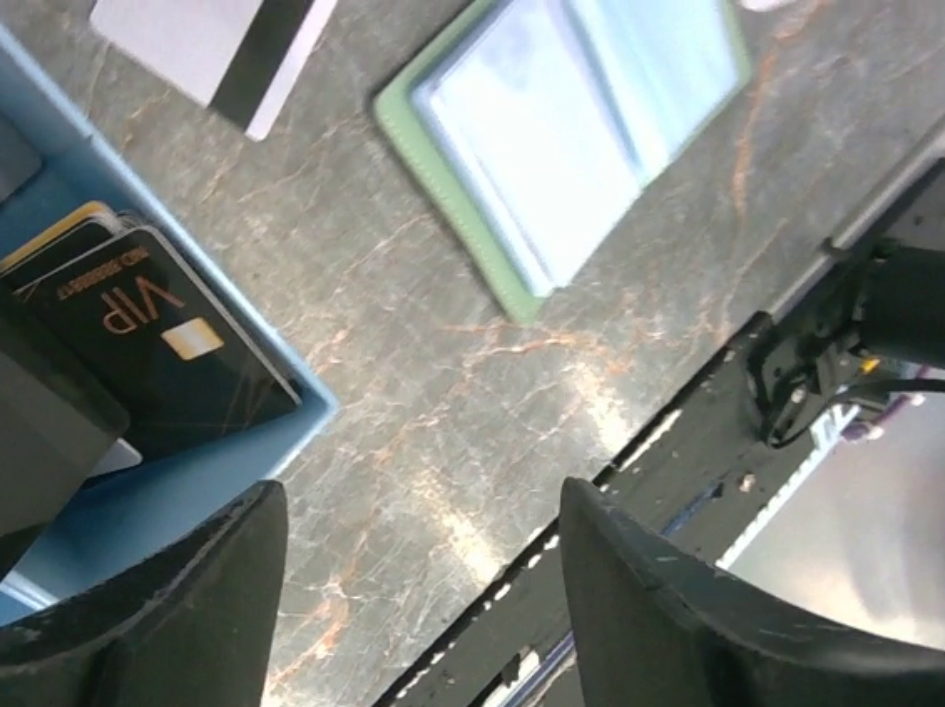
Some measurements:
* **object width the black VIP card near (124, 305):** 2 inches
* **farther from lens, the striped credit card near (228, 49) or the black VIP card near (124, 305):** the striped credit card
